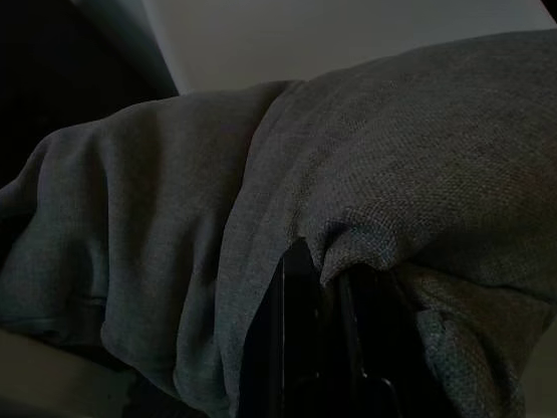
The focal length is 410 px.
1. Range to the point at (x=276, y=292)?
3.2 inches
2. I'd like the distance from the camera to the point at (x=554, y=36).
4.9 inches
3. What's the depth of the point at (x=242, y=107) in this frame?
7.3 inches
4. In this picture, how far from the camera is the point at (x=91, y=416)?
35.2 inches
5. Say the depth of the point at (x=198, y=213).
6.0 inches
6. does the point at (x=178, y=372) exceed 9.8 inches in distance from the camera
Nope
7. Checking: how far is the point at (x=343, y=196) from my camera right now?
3.5 inches
